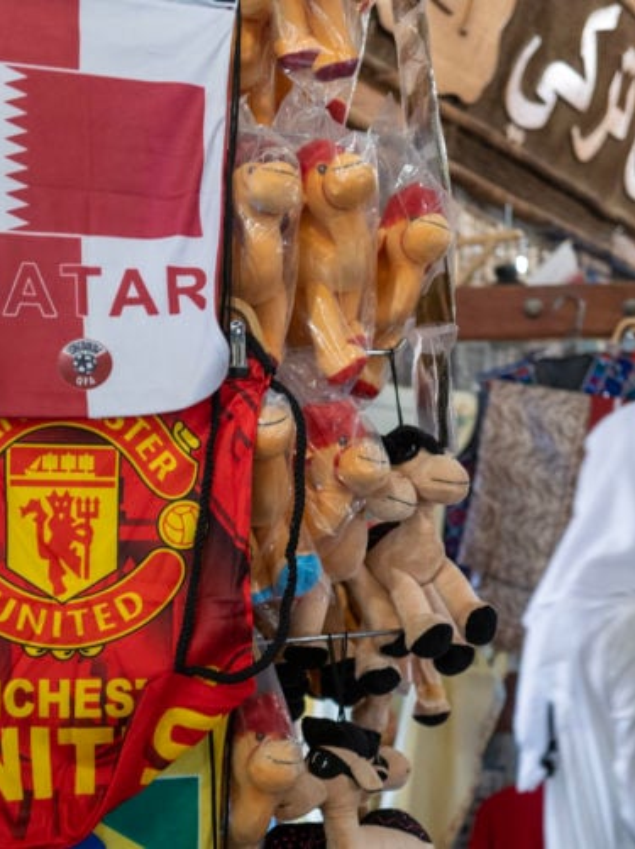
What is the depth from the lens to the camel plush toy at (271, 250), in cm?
125.4
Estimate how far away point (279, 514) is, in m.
1.288
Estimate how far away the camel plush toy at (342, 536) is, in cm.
130.7
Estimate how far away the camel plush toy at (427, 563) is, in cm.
141.0
